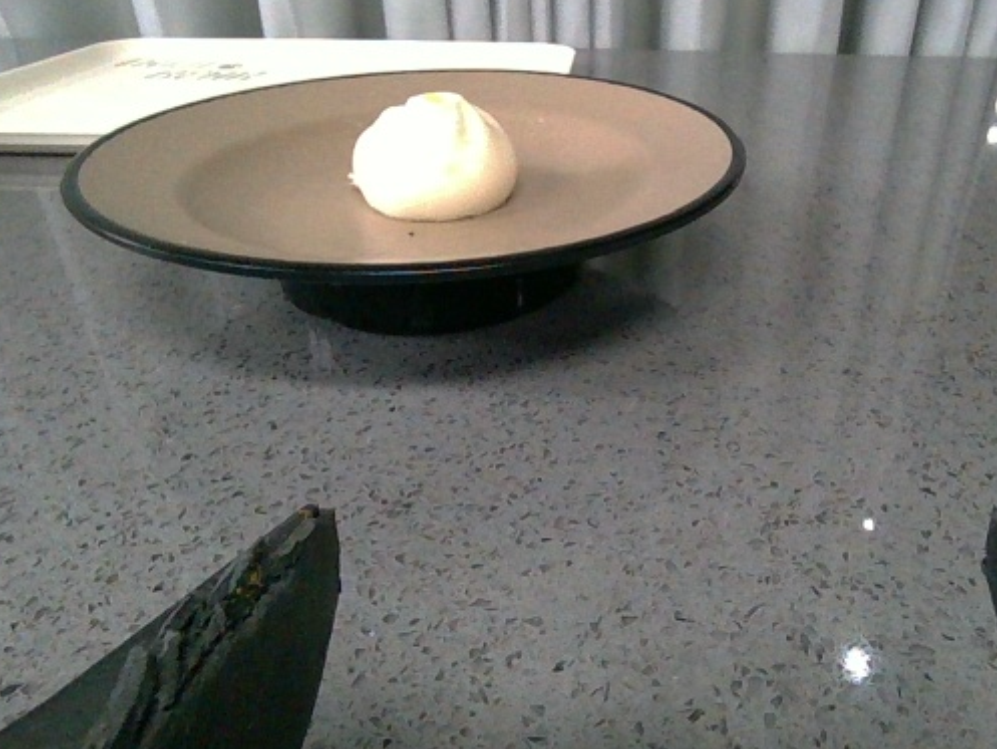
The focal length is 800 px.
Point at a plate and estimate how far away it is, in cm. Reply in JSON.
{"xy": [229, 183], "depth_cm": 29.5}
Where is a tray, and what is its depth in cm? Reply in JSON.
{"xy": [55, 103], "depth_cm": 51.3}
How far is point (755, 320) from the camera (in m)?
0.268
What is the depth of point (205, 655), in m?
0.071
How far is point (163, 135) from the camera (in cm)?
29.2
